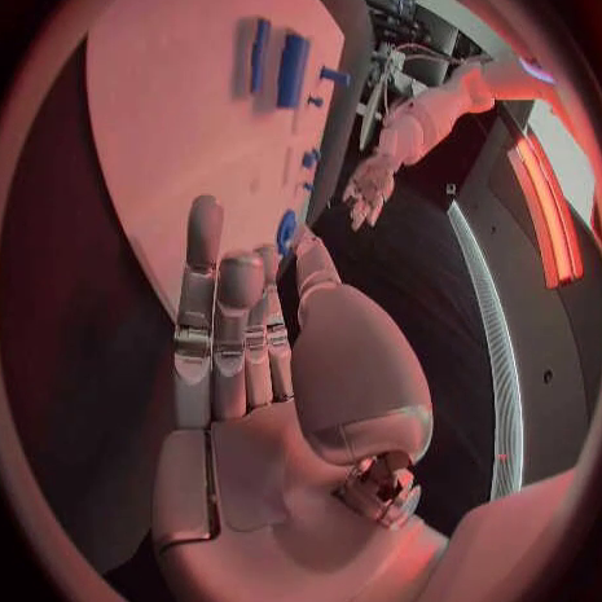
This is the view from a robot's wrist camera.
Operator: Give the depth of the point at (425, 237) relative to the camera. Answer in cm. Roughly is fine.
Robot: 153
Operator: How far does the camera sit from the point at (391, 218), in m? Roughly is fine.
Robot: 1.50
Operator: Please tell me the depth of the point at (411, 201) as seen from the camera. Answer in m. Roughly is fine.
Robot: 1.89
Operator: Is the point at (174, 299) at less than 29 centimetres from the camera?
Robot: yes
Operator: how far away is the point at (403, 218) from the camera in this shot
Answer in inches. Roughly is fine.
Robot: 62
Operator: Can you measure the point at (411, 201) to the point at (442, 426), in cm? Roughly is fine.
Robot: 212
